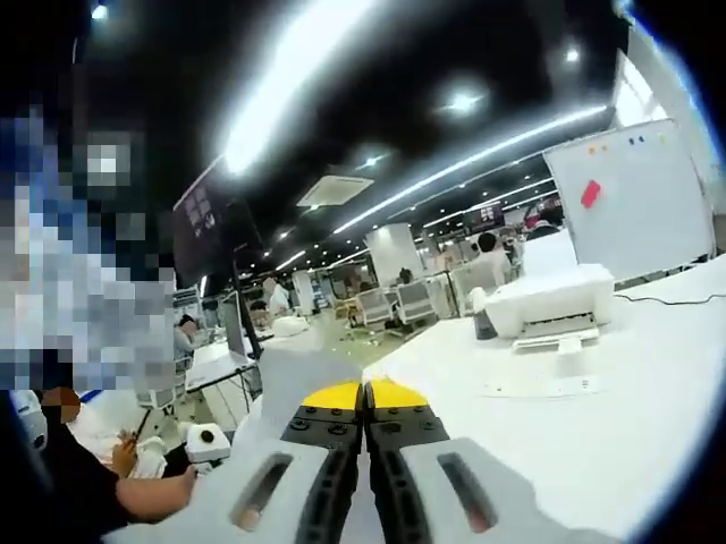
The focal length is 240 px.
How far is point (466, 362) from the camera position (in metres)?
0.612

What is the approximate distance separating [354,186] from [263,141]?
1.579 meters

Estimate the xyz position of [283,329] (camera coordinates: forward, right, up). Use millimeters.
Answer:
(2042, -731, -488)

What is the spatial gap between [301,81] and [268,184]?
1728 mm

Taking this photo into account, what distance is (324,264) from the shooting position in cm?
507.8

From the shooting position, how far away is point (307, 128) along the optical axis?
2230 millimetres

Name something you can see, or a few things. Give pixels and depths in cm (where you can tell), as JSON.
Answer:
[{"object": "white printer", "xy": [549, 299], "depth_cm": 52.1}, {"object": "whiteboard", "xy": [635, 198]}]

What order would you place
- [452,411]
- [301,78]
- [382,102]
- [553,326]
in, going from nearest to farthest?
[452,411] → [553,326] → [301,78] → [382,102]

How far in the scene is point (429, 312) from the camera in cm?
316.8

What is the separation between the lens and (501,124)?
2.662 metres

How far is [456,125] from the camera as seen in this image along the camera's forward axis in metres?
2.686

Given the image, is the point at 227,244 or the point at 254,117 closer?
the point at 227,244

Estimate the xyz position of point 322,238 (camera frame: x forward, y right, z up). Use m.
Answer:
(5.176, -0.904, 0.814)

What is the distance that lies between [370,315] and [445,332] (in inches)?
114.28

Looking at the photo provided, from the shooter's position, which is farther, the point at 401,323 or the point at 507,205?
the point at 507,205

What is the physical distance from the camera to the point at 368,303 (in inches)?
152.74

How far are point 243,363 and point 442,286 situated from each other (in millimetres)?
3443

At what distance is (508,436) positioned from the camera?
0.264m
